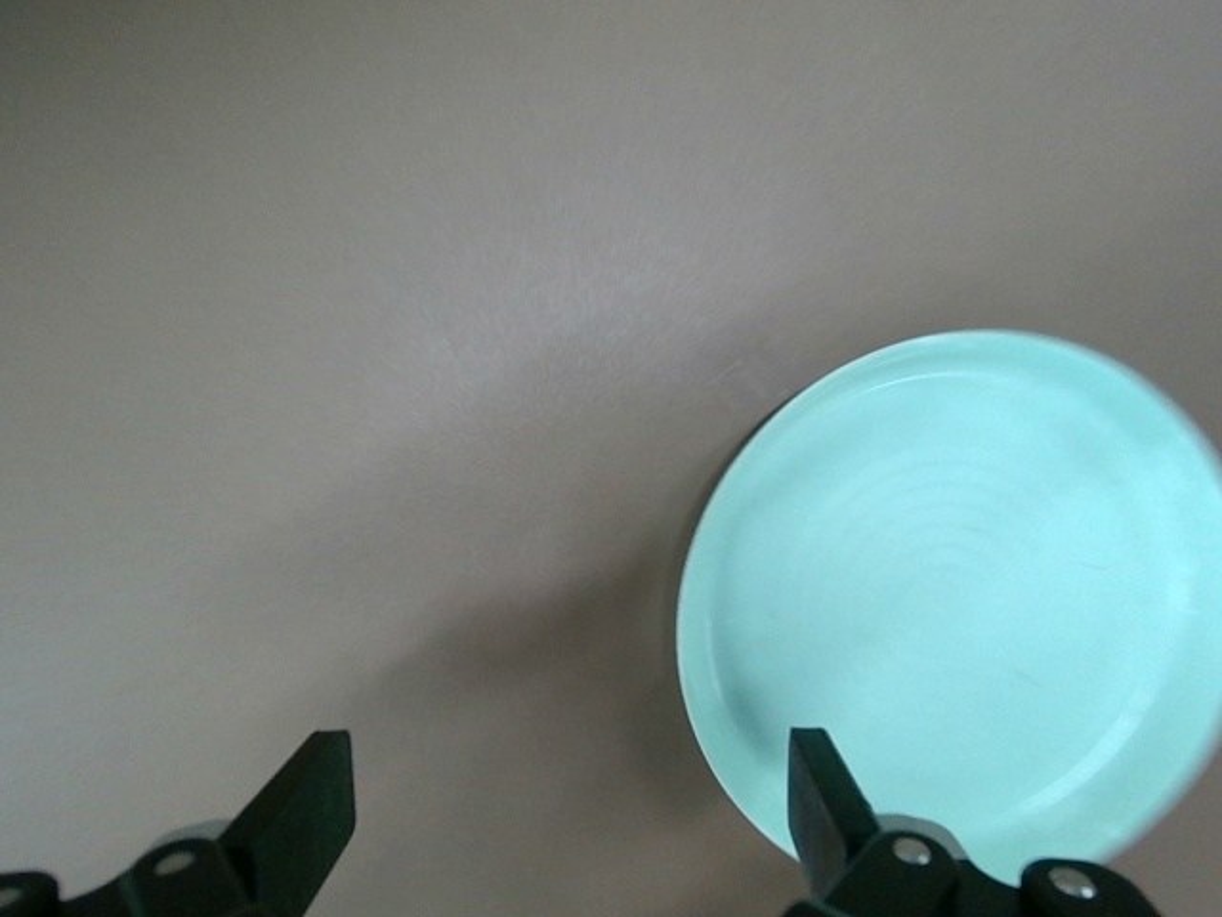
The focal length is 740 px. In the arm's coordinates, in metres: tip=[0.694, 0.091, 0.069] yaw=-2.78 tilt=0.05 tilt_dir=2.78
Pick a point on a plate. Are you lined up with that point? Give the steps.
Plate: pixel (951, 568)
Going straight down, the gripper lands at: (577, 622)
Offset right in the image ≈ 0.127 m
Offset up in the image ≈ 0.015 m
Image right, in the arm's axes = (cos(yaw), sin(yaw)) = (cos(-2.78), sin(-2.78)) = (-0.935, -0.354)
Image up, in the arm's axes = (-sin(yaw), cos(yaw)) = (0.354, -0.935)
Move = offset right * image right + offset up * image up = 0.127 * (-0.935, -0.354) + 0.015 * (0.354, -0.935) = (-0.113, -0.059) m
Goal = tip + move = (0.694, 0.091) + (-0.113, -0.059) = (0.581, 0.032) m
Distance to move = sqrt((-0.113)^2 + (-0.059)^2) = 0.127 m
Lined up (within 0.02 m)? 0.127 >= 0.02, so no
